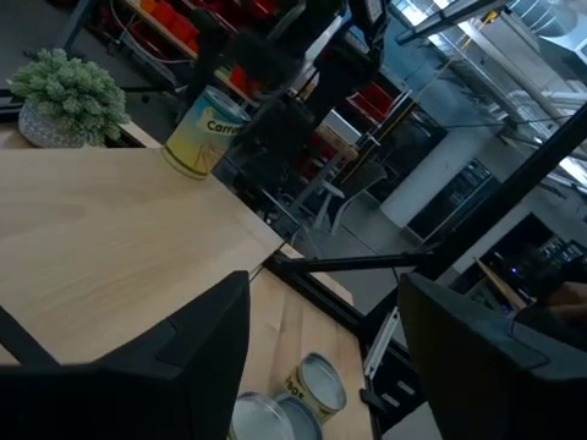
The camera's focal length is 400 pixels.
Does the low teal can at pixel 214,120 lie left or right of the jaws?
left

tcp to the low teal can at pixel 214,120 along the approach axis, how far
A rough figure will do. Say it as you would aloud.
thirty-eight centimetres

